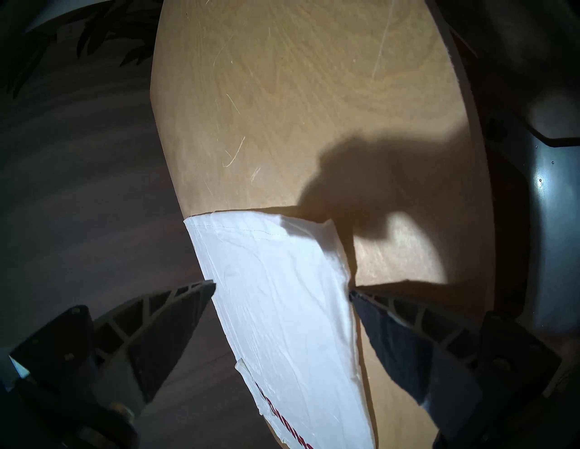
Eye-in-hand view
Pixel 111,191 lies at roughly 84.2 centimetres from the camera.
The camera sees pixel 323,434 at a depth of 23.8 centimetres.
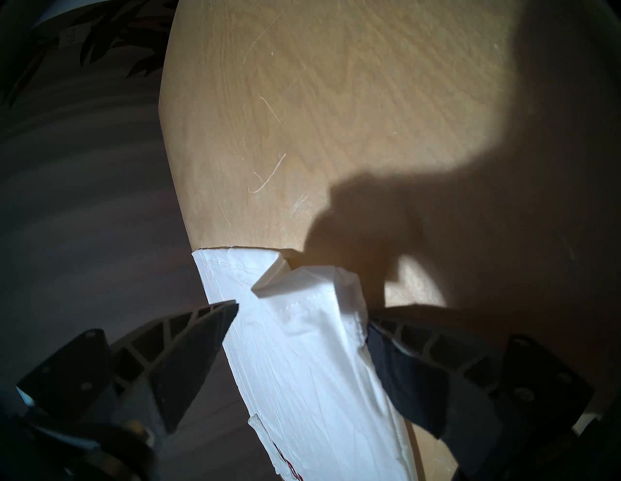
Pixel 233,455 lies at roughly 101.8 centimetres from the camera.
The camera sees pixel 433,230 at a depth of 7.7 centimetres.
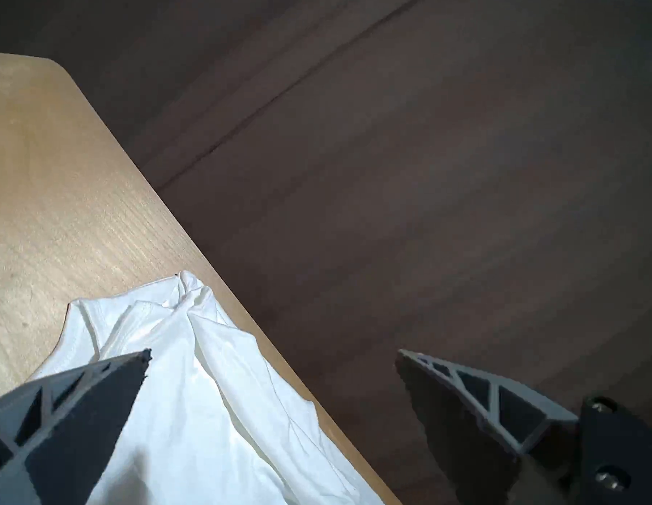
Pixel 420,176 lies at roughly 82.9 centimetres from the camera.
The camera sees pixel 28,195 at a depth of 19.2 centimetres.
